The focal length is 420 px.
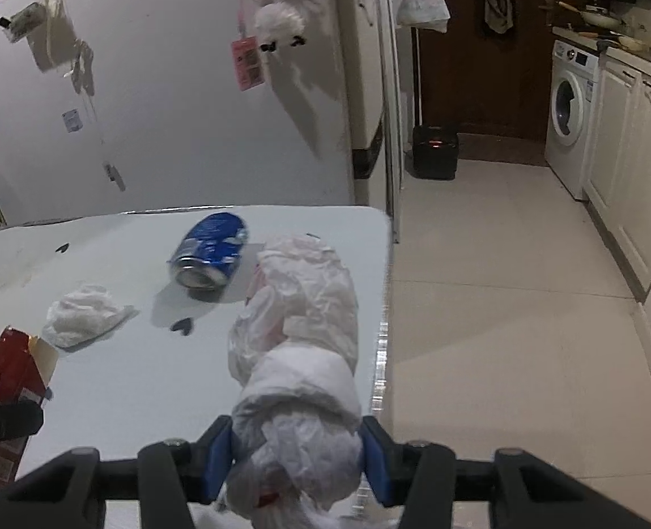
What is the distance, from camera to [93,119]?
0.88m

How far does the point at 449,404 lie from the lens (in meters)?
1.16

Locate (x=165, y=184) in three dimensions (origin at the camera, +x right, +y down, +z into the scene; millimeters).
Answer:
(-382, -203, 964)

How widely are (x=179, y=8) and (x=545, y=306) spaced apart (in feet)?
4.89

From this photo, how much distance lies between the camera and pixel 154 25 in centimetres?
72.1

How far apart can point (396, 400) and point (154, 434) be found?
3.211ft

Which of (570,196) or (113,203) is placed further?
(570,196)

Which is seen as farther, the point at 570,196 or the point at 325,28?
the point at 570,196

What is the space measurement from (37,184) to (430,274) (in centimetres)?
143.1

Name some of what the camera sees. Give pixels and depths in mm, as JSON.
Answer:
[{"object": "bunched white plastic bag", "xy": [302, 358], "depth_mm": 122}, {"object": "crushed blue can", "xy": [209, 257], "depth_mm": 442}, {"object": "crumpled white tissue", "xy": [83, 317], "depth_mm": 418}, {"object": "white table", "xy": [132, 358], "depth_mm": 400}]

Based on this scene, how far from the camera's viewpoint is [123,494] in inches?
3.10

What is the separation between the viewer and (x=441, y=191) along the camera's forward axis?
7.184 feet

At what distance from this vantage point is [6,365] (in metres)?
0.16

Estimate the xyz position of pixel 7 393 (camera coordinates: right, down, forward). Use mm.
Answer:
(-153, 57, 153)

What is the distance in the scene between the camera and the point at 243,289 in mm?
472

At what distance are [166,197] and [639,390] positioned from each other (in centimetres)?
155.9

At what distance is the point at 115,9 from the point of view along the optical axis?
2.298 ft

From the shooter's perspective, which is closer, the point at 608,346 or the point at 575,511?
the point at 575,511
